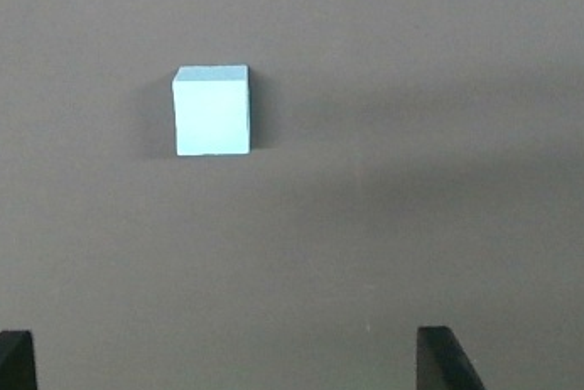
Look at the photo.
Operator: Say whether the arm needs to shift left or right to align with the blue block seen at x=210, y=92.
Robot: Left.
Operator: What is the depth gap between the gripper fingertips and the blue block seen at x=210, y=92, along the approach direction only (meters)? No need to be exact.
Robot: About 0.36 meters, forward only.
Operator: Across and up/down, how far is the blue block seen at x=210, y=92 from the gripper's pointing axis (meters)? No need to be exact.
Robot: Go 0.04 meters left and 0.06 meters up.
